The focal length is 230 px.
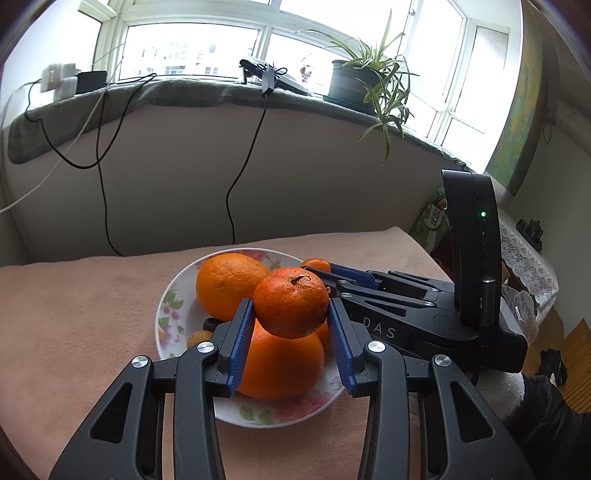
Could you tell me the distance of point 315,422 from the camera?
146 mm

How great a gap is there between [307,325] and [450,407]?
7.6 centimetres

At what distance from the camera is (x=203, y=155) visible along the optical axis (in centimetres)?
32.4

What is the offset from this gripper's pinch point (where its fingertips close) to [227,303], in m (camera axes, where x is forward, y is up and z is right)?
(0.028, -0.008, -0.046)

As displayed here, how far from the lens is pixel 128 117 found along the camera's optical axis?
226 millimetres

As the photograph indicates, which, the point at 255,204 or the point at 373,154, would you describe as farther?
the point at 373,154

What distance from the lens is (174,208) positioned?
356mm

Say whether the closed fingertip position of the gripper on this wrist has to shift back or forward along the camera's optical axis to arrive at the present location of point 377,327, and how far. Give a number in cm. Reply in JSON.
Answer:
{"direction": "back", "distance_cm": 2.5}

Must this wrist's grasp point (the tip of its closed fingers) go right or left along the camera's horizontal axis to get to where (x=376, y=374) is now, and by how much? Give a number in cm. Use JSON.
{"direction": "right", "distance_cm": 3.0}

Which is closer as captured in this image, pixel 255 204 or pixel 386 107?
pixel 386 107

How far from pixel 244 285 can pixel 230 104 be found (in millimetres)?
283

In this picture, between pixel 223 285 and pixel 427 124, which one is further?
pixel 427 124

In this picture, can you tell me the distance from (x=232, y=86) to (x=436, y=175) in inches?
26.96

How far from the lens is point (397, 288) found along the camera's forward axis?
17.1 cm

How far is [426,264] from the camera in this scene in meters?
0.365

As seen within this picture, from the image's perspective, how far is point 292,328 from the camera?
0.343ft

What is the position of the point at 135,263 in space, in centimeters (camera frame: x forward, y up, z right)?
(22.5, -2.1, -18.5)

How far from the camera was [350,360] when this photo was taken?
0.071m

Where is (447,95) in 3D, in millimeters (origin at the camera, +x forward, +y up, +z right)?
(1257, 1272, 1319)

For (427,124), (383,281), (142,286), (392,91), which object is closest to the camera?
(383,281)

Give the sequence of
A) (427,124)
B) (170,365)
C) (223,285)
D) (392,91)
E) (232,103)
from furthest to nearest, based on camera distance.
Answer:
1. (427,124)
2. (392,91)
3. (232,103)
4. (223,285)
5. (170,365)

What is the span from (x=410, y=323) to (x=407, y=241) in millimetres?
364

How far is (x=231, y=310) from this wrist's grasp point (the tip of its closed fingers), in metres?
0.055

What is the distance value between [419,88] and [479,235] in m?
1.829

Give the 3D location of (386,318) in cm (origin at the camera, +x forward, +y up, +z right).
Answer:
(10.2, -3.6, 4.8)

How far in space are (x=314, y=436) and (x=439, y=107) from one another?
2.195 metres

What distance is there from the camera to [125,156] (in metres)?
0.259
